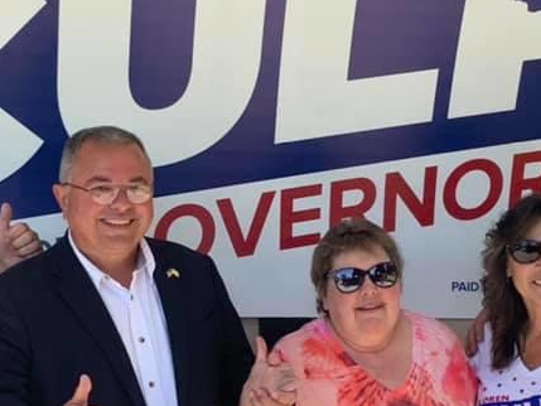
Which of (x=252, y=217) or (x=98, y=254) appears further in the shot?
(x=252, y=217)

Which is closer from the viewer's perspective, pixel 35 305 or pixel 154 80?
pixel 35 305

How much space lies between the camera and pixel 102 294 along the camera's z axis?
2.04 m

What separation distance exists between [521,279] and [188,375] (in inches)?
32.0

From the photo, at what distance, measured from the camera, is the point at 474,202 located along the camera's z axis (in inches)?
106

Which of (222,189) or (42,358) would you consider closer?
(42,358)

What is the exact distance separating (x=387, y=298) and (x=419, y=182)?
2.15 ft

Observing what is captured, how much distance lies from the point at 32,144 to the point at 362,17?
959 millimetres

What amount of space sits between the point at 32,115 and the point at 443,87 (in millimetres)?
1128

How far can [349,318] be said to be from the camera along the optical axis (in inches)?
81.1

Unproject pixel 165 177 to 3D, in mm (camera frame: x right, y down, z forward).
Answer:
(-285, -69, 2539)

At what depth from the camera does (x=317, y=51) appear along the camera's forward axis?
8.53 ft

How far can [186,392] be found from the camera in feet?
6.61

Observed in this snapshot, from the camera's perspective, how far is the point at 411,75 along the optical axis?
8.66 feet

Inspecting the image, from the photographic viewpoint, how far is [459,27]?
266 centimetres

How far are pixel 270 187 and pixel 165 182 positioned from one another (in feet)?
0.94

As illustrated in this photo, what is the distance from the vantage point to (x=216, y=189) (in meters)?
2.56

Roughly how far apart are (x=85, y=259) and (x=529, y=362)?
3.49 feet

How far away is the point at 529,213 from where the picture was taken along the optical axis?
7.36 feet

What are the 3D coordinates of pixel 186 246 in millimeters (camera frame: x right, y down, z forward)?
(-227, 117, 2493)

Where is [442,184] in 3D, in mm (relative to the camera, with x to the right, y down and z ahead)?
(479, -48, 2659)
